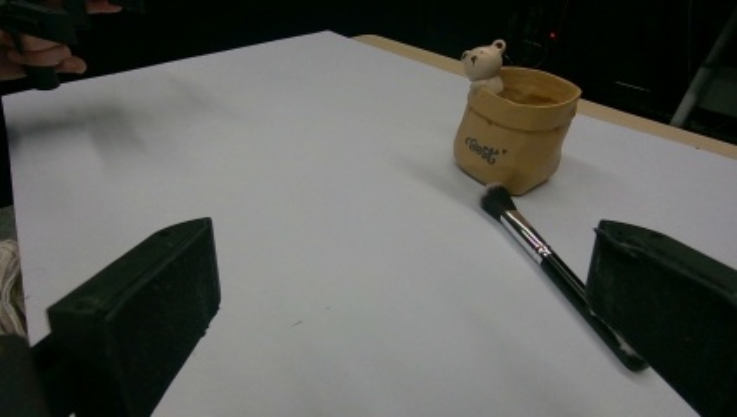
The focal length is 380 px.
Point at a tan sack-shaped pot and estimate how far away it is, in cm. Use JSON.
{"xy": [517, 129], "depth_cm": 26.5}
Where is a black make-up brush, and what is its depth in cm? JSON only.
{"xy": [548, 259], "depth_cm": 23.3}
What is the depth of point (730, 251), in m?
0.248
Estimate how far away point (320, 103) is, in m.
0.451
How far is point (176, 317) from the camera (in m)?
0.071
